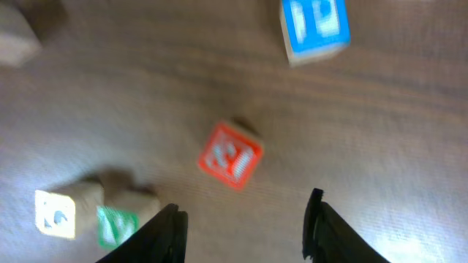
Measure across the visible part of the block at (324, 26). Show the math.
Physical span ≈ 3.3 cm
Endpoints: (283, 34), (347, 22)
Span in pixels = sqrt((347 - 283)^2 + (34 - 22)^2) = 65 px
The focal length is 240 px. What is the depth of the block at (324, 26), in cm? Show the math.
Distance = focal length * physical span / span in pixels = 240 * 3.3 / 65 = 12.2 cm
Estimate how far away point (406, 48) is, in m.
0.147
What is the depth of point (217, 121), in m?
0.171
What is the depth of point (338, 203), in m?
0.164
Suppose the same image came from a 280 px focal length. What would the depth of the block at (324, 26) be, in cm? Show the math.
Distance = focal length * physical span / span in pixels = 280 * 3.3 / 65 = 14.2 cm
